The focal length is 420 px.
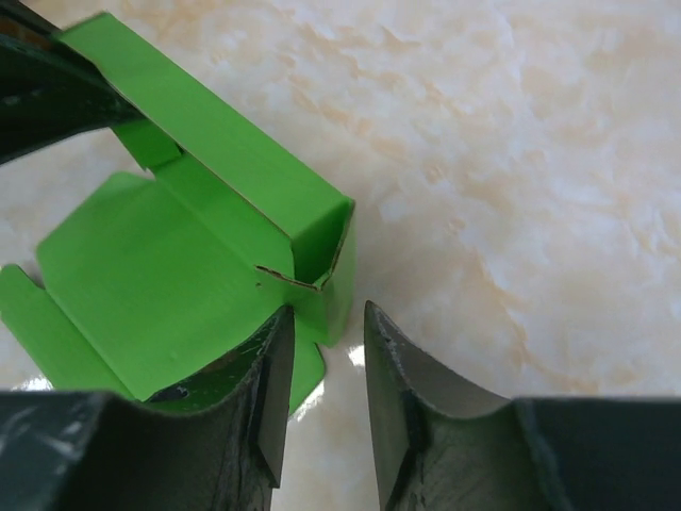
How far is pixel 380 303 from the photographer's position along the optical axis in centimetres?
19.1

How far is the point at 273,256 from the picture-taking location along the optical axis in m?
0.20

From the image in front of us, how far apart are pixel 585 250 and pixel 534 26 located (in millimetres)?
127

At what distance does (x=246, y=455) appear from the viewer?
0.07m

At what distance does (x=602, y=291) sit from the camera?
0.18 metres

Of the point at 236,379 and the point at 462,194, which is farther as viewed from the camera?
the point at 462,194

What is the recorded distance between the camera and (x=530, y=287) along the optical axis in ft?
0.60

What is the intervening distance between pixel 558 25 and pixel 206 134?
20.1cm

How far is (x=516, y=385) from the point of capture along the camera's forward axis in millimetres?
173

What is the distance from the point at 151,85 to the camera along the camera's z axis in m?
0.14

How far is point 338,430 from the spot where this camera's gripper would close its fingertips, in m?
0.06

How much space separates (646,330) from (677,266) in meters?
0.03

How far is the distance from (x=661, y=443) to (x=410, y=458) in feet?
0.12

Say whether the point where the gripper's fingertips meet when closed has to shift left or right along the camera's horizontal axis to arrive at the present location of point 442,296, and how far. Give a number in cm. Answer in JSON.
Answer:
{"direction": "right", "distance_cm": 4.9}

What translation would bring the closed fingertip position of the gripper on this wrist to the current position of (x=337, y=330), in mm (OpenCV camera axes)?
(3, 10, 29)

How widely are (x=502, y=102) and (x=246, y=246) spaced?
149 millimetres

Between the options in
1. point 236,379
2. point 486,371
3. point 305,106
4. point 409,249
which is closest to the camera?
point 236,379

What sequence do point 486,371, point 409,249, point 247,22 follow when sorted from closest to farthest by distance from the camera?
point 486,371, point 409,249, point 247,22

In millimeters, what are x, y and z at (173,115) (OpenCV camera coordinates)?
(-53, -46, 133)

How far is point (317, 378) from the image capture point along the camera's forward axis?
0.605 ft

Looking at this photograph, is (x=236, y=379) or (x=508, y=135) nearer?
(x=236, y=379)

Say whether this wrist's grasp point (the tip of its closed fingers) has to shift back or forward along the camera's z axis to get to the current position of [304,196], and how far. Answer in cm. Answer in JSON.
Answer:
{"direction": "back", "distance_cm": 3.0}

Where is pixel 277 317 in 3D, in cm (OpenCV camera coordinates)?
(-2.0, 1.8, 12.9)

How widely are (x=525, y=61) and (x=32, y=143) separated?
0.23 metres

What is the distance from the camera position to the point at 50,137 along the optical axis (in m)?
0.17

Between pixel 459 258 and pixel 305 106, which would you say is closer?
pixel 459 258

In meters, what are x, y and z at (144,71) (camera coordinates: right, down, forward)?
(-0.068, -0.064, 0.142)
